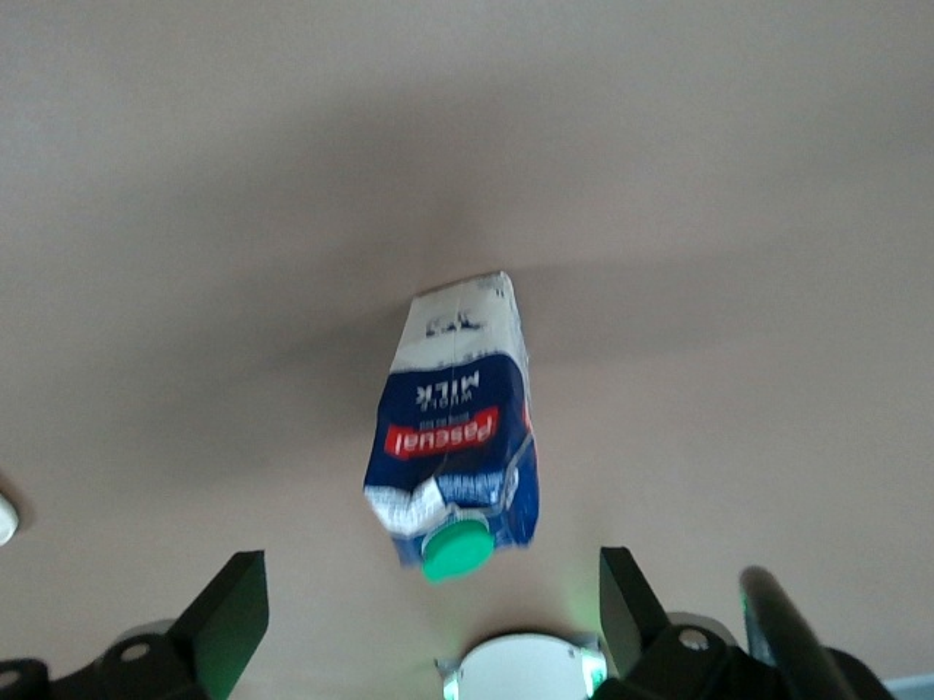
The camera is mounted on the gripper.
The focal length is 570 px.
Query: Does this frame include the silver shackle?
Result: no
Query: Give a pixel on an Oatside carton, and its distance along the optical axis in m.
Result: The camera can't see the Oatside carton from here.
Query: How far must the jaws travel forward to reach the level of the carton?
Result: 0.103 m
